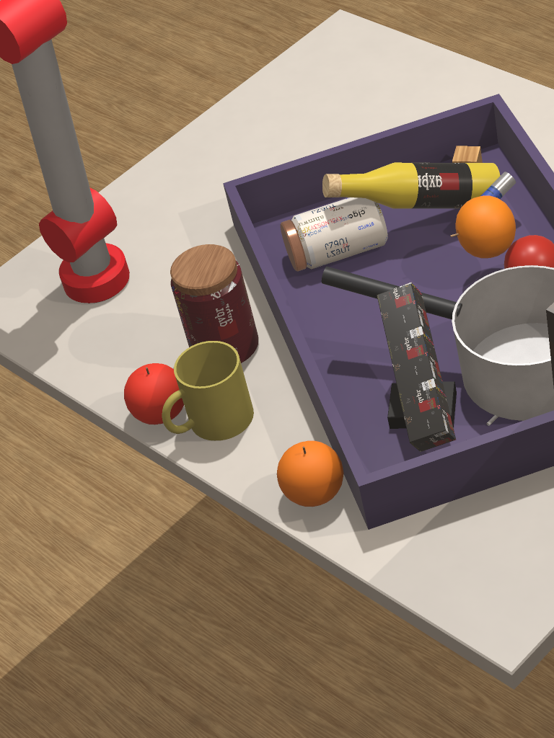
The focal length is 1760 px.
Q1. Ranking the bottle @ x=415, y=184 and the surface at x=93, y=159 by distance from the camera, which comes out farther?
A1. Looks like the surface at x=93, y=159.

Q2. Tell me if the surface at x=477, y=553 is farther away than the surface at x=94, y=246.
A2. no

Q3. what is distance of the box @ x=415, y=367 to the camera
A3. Maybe 2.04 meters.

Q4. Measure the straight-line distance from the bottle @ x=415, y=184 to the surface at x=391, y=231.
A4. Around 0.11 meters, point to point.

